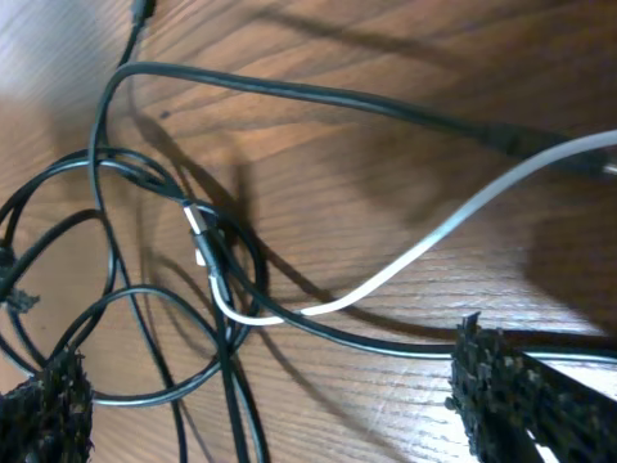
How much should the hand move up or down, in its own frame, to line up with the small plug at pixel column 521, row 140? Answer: Up: 4.6 centimeters.
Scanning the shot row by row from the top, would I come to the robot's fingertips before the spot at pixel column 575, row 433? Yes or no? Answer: Yes.
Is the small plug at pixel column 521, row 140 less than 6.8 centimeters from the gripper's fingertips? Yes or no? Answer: No.
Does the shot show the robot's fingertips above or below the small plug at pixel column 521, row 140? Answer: Below.
